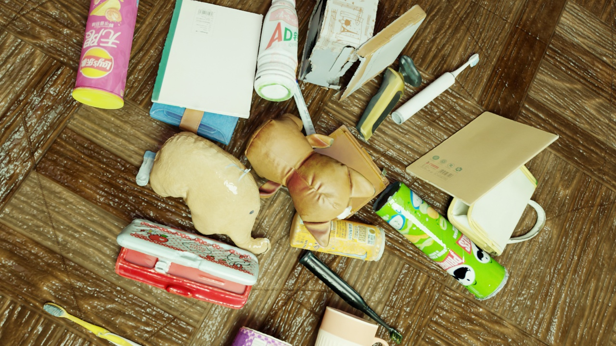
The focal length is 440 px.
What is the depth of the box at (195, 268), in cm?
63.7
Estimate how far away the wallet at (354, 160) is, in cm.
74.5
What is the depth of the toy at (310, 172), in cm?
67.1
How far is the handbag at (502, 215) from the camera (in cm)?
78.6
